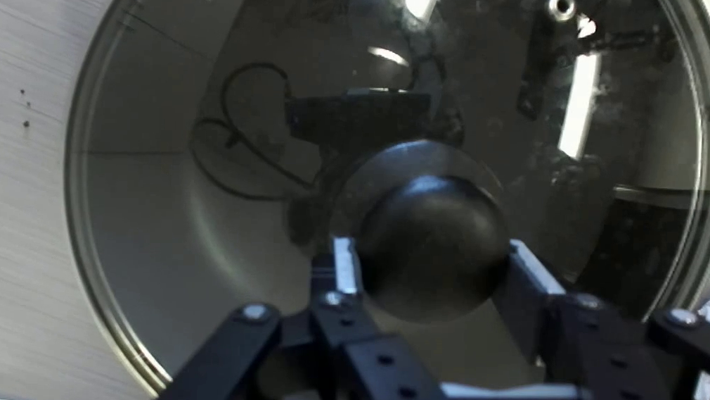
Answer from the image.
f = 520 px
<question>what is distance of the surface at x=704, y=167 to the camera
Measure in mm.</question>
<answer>210mm.</answer>
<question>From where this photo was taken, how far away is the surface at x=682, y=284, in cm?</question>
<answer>21.2cm.</answer>
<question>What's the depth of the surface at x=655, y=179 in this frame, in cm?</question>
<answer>21.5cm.</answer>
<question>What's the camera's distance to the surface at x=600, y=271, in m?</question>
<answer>0.220m.</answer>
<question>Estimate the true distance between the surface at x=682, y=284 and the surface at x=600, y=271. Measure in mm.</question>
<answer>30mm.</answer>
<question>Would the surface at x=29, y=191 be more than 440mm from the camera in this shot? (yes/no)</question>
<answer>No.</answer>
